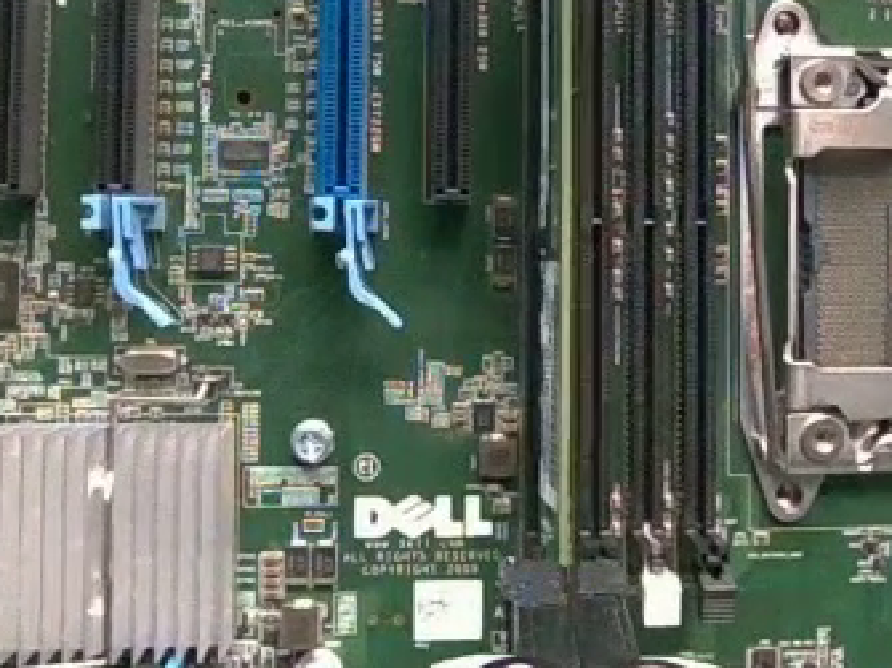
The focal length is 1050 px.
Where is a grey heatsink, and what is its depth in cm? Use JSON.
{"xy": [105, 522], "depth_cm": 19.3}
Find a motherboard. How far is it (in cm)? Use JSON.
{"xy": [483, 89], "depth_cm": 21.0}
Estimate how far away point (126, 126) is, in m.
0.194
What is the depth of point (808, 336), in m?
0.210
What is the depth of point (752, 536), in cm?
21.1
